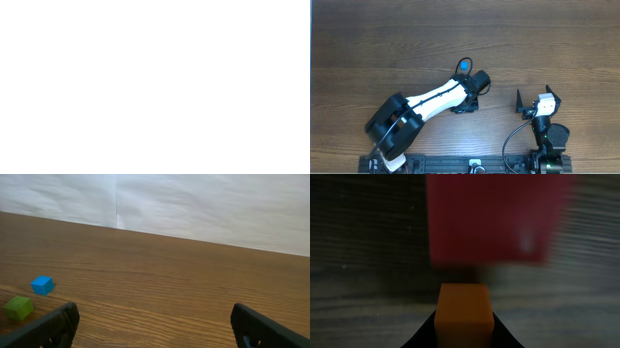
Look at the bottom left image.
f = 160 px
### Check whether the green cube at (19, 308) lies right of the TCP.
No

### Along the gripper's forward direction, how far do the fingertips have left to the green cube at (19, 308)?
Roughly 114 millimetres

